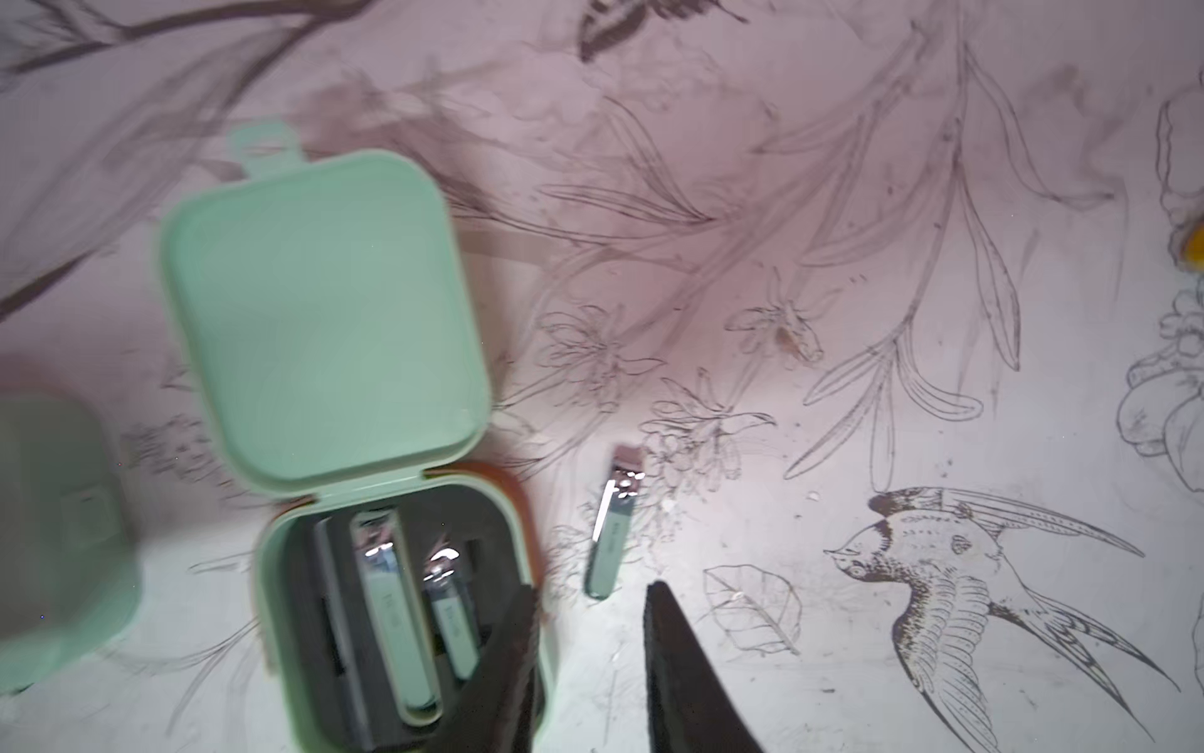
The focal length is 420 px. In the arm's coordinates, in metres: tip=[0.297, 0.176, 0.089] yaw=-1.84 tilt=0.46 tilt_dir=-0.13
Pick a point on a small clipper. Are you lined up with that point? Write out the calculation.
Small clipper: at (621, 490)
Going straight down, the gripper lands at: (608, 495)
Gap right in the picture ~ 0.005 m
Gap up in the picture ~ 0.002 m
Picture right, in the arm's axes = (cos(yaw), sin(yaw)) = (cos(-1.84), sin(-1.84)) = (-0.266, -0.964)
Picture up, in the arm's axes = (-sin(yaw), cos(yaw)) = (0.964, -0.266)
Move = gap right * picture right + gap up * picture up = 0.005 * (-0.266, -0.964) + 0.002 * (0.964, -0.266) = (0.001, -0.005) m
Target = tip + move = (0.297, 0.176) + (0.001, -0.005) = (0.298, 0.171) m
Distance to move = sqrt(0.001**2 + (-0.005)**2) = 0.005 m
Lined up (within 0.02 m)? 0.005 < 0.02, so yes
